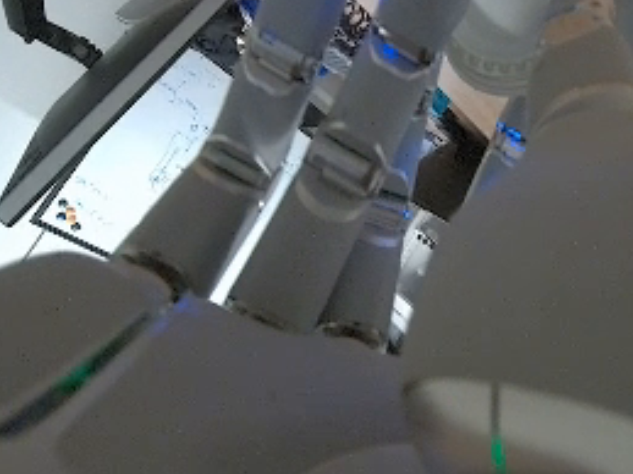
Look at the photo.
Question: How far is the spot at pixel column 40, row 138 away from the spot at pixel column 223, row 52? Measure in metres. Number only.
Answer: 1.222

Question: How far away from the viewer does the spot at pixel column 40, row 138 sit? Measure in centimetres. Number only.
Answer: 78.1

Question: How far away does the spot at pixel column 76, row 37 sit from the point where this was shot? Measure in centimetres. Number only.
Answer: 97.1

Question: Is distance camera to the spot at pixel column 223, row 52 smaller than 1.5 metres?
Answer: No.

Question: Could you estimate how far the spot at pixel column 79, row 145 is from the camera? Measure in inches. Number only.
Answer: 28.6

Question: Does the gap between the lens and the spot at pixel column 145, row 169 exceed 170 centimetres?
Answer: Yes.

